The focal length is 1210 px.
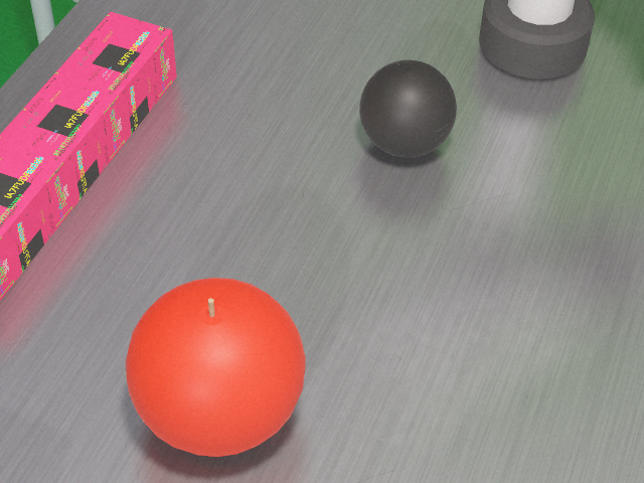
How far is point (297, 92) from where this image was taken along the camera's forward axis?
759 millimetres

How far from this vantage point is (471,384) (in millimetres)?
612

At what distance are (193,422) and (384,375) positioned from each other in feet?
0.394

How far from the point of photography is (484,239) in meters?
0.678

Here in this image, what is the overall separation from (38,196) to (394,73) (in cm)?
20.9

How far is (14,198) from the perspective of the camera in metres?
0.639

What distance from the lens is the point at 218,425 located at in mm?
534

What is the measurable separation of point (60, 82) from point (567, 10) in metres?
0.311

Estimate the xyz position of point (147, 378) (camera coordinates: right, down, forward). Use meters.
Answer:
(-0.077, 0.061, 0.539)

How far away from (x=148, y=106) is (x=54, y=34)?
0.101 metres

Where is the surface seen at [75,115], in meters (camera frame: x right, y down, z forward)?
(-0.138, -0.071, 0.683)

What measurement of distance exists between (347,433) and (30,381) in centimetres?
16.1

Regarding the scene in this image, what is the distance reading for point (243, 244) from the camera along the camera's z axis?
673 mm

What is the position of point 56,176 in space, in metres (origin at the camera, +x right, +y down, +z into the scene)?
(-0.143, -0.035, 0.658)

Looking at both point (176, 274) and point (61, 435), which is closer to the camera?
point (61, 435)

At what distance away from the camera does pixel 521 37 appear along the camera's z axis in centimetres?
74.8

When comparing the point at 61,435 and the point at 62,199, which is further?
the point at 62,199

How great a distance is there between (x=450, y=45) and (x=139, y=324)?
1.094 feet

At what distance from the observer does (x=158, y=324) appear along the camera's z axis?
544mm

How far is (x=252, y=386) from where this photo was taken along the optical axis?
1.746ft
